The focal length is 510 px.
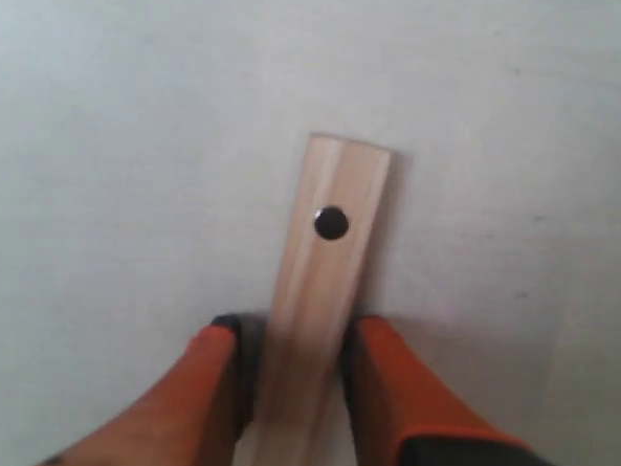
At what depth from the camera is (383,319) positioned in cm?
11.6

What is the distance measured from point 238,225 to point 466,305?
2.25 inches

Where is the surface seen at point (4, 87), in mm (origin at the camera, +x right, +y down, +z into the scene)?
(-65, -31, 108)

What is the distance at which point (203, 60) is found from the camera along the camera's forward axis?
0.353 ft

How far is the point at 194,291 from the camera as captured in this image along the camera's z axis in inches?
4.77

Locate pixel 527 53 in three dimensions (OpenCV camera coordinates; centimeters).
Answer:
(4.6, -3.8, 10.9)

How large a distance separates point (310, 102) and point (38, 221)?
0.217 feet

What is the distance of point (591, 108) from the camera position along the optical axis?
113 millimetres

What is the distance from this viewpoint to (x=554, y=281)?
12.4 centimetres

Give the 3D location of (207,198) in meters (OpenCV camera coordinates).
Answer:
(-0.023, -0.008, 0.116)

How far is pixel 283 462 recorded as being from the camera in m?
0.121

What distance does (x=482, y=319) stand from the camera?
126mm

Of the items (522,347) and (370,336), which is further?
(522,347)

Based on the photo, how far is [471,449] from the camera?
2.76 inches

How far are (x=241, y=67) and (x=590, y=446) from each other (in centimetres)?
12.7

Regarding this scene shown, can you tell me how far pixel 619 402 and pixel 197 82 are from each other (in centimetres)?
12.8

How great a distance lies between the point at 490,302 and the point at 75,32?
11.0 centimetres

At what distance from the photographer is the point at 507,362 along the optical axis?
0.421 ft

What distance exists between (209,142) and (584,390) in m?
0.109

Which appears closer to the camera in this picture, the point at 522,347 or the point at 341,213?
the point at 341,213
